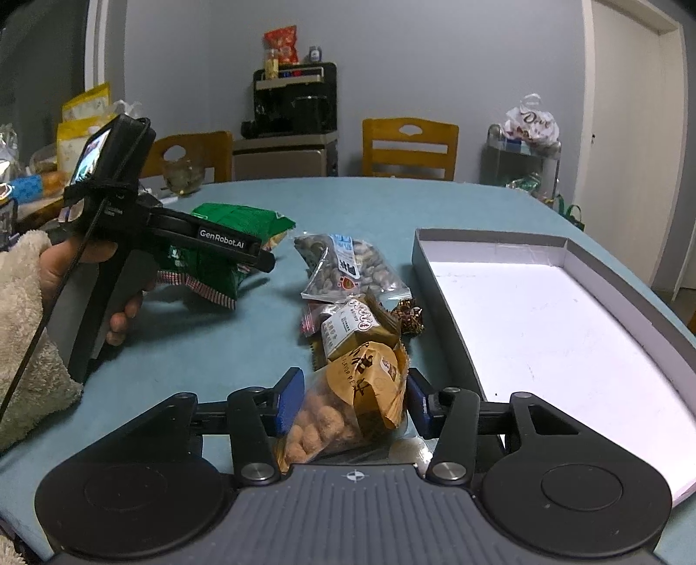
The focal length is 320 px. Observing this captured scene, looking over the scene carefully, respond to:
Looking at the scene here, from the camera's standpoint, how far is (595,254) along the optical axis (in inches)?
14.59

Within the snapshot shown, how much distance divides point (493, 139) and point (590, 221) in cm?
88.9

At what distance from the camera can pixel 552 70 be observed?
1048 millimetres

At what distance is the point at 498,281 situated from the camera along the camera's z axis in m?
0.29

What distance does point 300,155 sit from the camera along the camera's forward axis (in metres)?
1.13

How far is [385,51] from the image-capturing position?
114.5 centimetres

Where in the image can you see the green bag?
[235, 222]

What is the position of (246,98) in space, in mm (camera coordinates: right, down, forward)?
(-534, -989, 1311)

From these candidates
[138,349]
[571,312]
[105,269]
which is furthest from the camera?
[571,312]

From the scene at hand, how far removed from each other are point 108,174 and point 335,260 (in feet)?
0.59

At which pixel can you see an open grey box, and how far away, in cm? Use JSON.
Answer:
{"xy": [544, 313], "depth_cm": 24.7}

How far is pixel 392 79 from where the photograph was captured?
122.0cm

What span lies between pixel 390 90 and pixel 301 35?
0.51 m

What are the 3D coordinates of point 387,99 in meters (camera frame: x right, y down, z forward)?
(0.149, -0.914, 1.277)

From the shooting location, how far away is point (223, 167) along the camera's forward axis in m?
0.73

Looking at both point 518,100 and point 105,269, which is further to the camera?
point 518,100

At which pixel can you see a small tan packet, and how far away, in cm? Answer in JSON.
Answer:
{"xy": [348, 326], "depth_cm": 18.3}

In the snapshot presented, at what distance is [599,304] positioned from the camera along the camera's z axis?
254 mm

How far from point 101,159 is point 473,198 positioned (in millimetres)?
582
